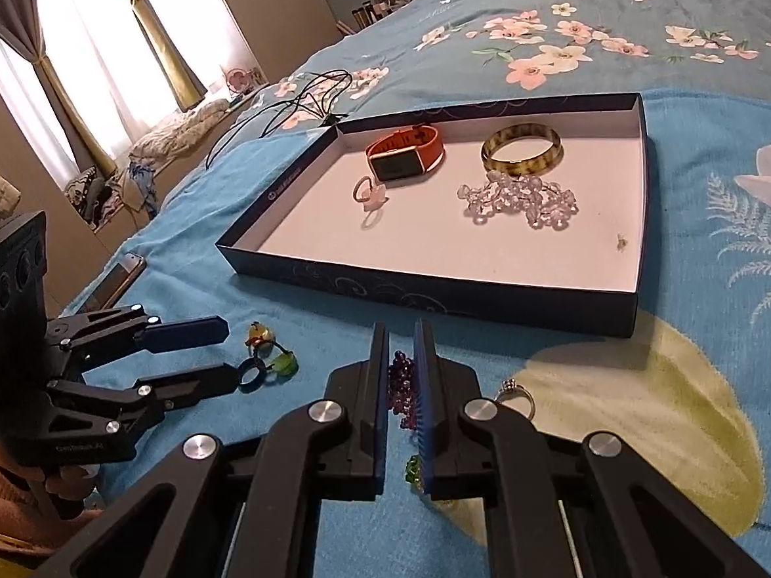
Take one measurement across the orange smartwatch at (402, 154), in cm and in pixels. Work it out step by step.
Physical size ≈ 6.3 cm
Opposite edges: (368, 164), (443, 144)
Size in pixels = sqrt((443 - 368)^2 + (164 - 144)^2) = 78 px
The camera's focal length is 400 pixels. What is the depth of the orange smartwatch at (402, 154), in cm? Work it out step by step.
Depth = focal length * physical size / size in pixels = 400 * 6.3 / 78 = 32.3 cm
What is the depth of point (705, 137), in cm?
22.1
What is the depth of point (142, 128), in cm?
213.6
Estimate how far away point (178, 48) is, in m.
2.128
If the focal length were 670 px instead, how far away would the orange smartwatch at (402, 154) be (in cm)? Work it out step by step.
Depth = focal length * physical size / size in pixels = 670 * 6.3 / 78 = 54.1 cm
